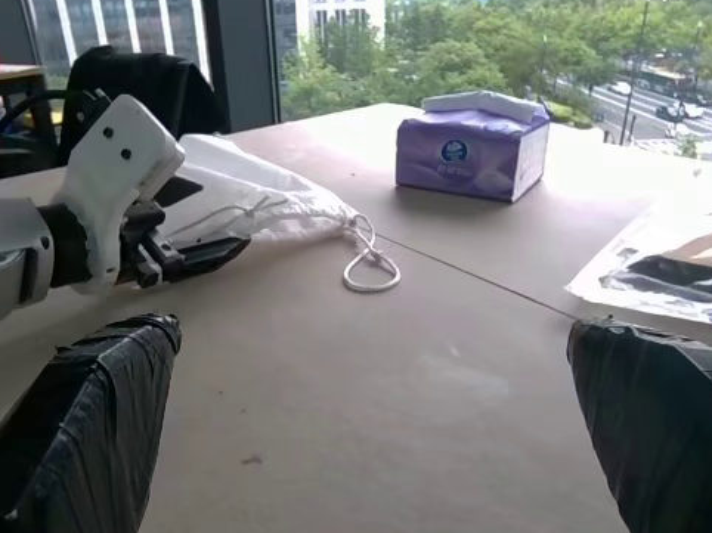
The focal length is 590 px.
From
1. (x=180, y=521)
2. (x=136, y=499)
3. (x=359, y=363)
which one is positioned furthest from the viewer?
(x=359, y=363)

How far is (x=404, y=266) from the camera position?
42.2 centimetres

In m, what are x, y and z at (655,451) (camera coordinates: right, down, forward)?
(0.039, 0.024, 0.078)

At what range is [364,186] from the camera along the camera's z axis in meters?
0.587

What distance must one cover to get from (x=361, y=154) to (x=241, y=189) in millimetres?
264

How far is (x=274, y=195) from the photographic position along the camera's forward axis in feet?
1.512

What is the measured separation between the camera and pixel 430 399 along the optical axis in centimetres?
28.7

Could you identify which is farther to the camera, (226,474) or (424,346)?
(424,346)

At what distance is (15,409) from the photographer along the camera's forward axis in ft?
0.209

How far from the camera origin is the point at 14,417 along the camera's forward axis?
2.45 inches

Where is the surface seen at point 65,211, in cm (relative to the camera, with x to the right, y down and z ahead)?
(-16.1, -3.0, 31.5)

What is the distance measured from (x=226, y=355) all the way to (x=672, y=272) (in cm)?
27.7

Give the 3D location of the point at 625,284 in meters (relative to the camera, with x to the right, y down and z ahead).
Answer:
(0.166, 0.011, 0.376)

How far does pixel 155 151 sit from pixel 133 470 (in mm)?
256

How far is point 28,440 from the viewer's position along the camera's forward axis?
0.058m

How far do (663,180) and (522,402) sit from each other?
0.407 metres

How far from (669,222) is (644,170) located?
0.686 feet

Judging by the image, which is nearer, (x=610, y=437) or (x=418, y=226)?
(x=610, y=437)

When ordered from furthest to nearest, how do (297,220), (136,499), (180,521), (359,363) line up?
(297,220), (359,363), (180,521), (136,499)

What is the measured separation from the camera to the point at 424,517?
22.4 cm

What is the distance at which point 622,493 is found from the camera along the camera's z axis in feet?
0.278

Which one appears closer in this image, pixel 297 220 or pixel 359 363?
pixel 359 363

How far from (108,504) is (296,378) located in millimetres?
236
